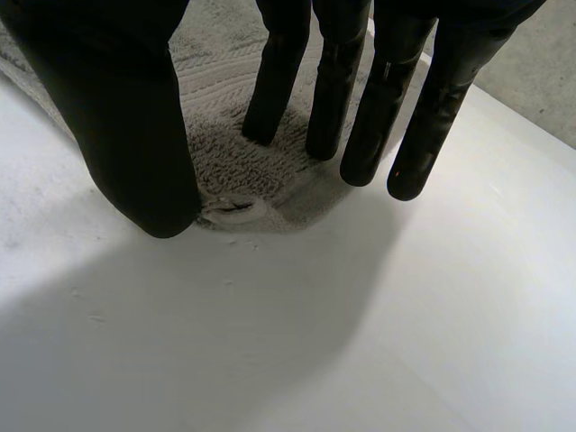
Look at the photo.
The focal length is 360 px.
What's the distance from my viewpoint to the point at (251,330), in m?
Approximately 0.195 m.
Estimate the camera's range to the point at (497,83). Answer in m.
0.519 m.
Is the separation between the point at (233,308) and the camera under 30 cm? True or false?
true
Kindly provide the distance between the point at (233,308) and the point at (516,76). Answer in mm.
Somewhere around 532 mm.
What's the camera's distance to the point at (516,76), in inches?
19.8 in, roughly.
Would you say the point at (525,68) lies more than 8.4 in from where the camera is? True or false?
true
